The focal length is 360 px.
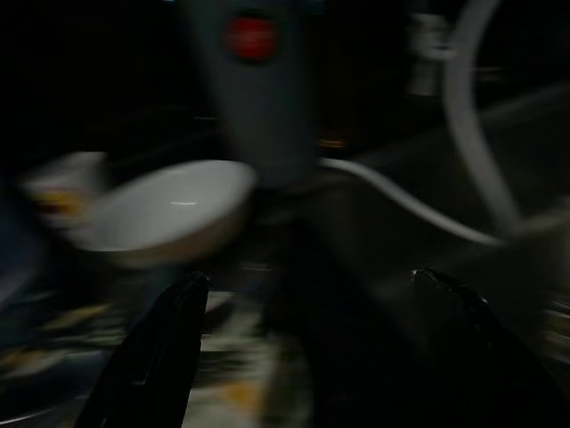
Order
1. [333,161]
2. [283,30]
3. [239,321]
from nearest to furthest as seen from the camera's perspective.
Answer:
1. [239,321]
2. [283,30]
3. [333,161]

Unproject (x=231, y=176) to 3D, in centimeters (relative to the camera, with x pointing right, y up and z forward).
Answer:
(-5.5, 3.8, 35.0)

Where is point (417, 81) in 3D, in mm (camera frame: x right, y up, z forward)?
(176, 182, 485)

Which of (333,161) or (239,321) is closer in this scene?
(239,321)

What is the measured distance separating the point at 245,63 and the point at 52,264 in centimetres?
26.8

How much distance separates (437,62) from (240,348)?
1.412ft

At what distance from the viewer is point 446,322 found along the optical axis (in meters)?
0.088

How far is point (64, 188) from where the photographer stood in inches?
14.40

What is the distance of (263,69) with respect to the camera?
0.335 meters

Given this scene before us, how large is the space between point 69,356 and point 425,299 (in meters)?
0.215

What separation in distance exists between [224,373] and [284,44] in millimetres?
283

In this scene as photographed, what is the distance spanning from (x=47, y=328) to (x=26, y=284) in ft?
0.301

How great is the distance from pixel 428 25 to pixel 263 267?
0.381m

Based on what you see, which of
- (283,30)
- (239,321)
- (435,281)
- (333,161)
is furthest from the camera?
(333,161)

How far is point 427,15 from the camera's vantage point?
444 millimetres

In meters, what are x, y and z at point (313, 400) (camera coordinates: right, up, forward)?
(0.012, -0.088, 0.169)

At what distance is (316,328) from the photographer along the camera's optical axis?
0.213 m

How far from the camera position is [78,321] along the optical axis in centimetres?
26.2

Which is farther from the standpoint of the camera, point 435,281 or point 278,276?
point 278,276

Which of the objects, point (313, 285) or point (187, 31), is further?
point (187, 31)

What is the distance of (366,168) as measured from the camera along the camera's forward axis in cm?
43.9

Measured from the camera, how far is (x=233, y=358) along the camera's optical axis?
0.620ft

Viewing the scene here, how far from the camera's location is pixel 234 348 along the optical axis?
0.640 feet
